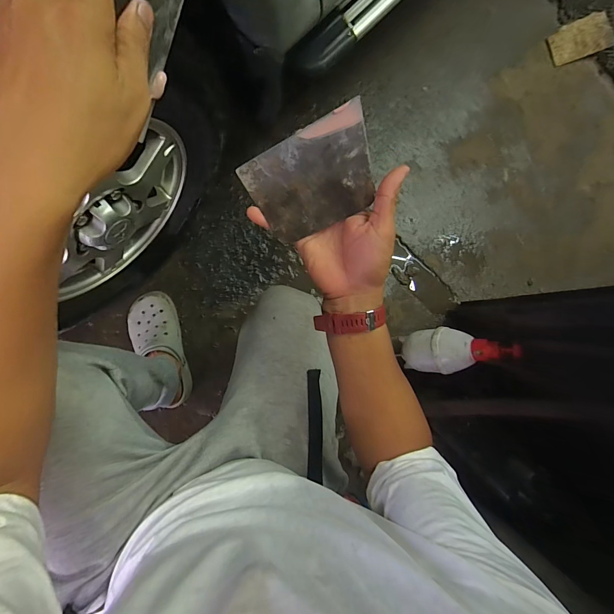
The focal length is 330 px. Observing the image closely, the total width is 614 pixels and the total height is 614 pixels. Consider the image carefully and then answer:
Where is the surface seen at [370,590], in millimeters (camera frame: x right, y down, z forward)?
(49, 218, 251)

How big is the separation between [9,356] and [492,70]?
1320 mm

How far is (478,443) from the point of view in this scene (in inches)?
28.09

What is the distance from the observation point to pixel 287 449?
53.6cm

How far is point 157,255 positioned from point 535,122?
113.0 centimetres

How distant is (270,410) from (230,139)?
0.56 meters

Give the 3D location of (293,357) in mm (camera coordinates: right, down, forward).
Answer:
(-23, 86, 554)

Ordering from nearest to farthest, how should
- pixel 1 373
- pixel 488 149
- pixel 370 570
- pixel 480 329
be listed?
pixel 1 373 → pixel 370 570 → pixel 480 329 → pixel 488 149

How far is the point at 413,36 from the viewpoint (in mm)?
971

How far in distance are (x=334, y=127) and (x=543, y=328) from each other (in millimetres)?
659

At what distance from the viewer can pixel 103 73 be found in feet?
0.62

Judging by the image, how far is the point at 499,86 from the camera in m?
0.99

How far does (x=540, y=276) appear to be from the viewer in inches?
38.21

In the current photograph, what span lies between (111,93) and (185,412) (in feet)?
2.57

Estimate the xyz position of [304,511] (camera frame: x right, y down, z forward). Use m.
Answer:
(-0.002, 0.225, 0.358)

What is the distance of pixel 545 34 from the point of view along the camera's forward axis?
101.0 centimetres

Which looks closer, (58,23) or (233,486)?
(58,23)

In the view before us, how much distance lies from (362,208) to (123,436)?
41.4cm

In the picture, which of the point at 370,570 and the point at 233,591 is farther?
the point at 370,570

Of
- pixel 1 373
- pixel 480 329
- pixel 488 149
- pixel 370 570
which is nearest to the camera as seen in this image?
pixel 1 373

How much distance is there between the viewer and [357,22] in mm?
679

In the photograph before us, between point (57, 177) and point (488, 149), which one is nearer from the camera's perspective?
point (57, 177)

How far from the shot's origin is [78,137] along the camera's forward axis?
0.610 feet
